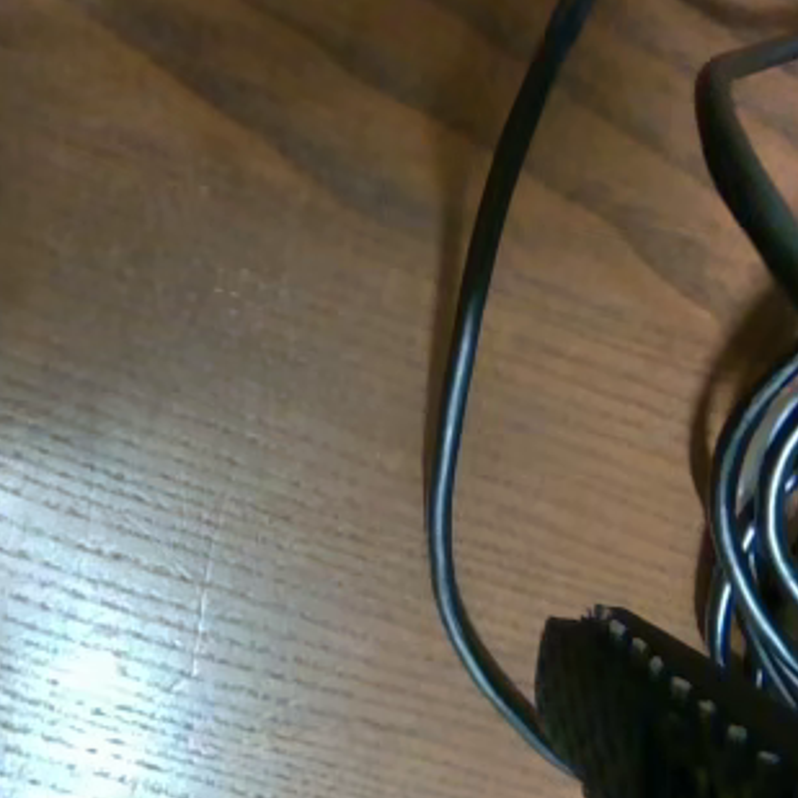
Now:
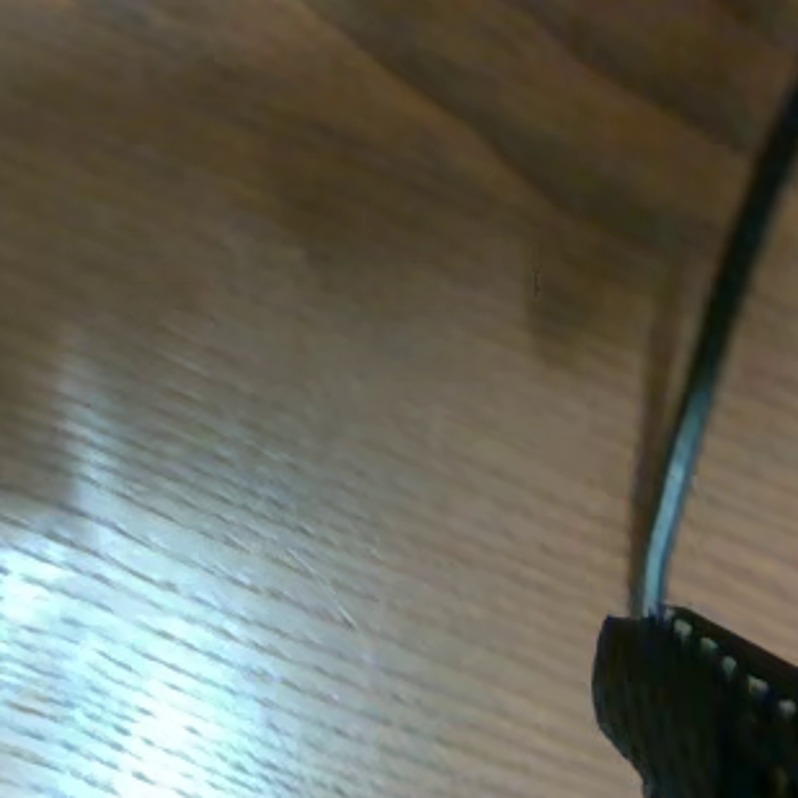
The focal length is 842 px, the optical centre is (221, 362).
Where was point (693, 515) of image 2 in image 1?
[476, 467]
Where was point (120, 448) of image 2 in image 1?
out of view
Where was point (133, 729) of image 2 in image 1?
out of view
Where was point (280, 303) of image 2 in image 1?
[103, 298]
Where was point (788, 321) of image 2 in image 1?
[546, 296]
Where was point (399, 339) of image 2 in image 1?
[211, 326]
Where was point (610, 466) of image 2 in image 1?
[403, 427]
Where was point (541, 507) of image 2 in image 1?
[345, 466]
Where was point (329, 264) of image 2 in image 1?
[145, 262]
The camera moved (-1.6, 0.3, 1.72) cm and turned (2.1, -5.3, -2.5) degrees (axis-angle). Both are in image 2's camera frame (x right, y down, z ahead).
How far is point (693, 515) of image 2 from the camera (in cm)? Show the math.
Match in image 1: (476, 467)
Lens distortion: small
Without the rotation = (476, 467) rotated by (-2.1, 5.3, 2.5) degrees = (560, 516)
Shift in x = 560 − 693 = -133 px
Pixels from centre = 560 − 221 = 339 px
Depth = (focal length × move right − pixels from centre × move ahead) / shift = (842 × (-1.6) − 339 × 1.72) / (-133) = (-1347.2 − 583.08) / (-133) = -1930.28 / (-133) = 14.5 cm
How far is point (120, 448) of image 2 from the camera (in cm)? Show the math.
Match in image 1: out of view, so can't triangulate
Estimated depth ≈ 13.7 cm
